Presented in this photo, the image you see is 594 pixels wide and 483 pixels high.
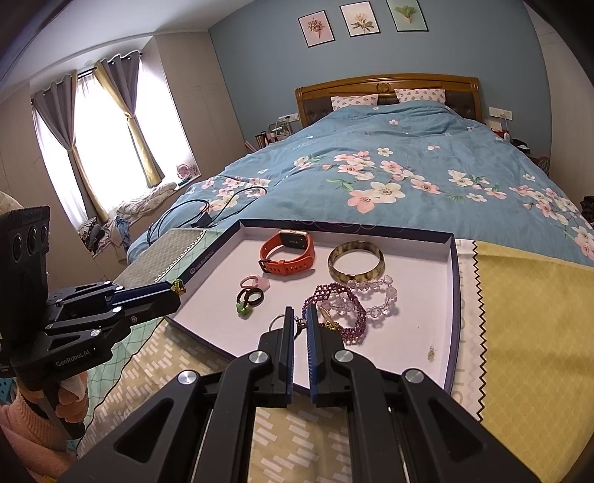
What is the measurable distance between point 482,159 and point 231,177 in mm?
1164

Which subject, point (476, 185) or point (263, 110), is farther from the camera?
point (263, 110)

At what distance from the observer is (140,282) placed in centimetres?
34.2

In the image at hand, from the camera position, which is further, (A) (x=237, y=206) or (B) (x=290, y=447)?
(A) (x=237, y=206)

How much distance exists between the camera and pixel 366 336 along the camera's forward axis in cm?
17.9

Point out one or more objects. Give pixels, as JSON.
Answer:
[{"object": "yellow cloth", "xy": [531, 315]}, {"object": "small metal ring", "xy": [276, 321]}]

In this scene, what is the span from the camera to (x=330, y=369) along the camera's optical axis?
77 millimetres

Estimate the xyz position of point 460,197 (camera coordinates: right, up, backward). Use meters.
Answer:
(0.407, 0.150, -0.451)

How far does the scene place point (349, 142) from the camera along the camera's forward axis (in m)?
0.854

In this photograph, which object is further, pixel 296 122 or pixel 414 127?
pixel 296 122

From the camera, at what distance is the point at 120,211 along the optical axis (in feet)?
5.574

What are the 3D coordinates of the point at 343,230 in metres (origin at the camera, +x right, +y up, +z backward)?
(0.054, 0.032, -0.270)

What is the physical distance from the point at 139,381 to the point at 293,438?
183 mm

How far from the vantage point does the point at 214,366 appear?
7.45 inches

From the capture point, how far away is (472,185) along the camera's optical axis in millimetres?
511

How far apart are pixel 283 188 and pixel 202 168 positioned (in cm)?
211.3

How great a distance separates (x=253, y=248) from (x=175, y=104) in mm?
2453

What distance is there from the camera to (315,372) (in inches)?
2.97
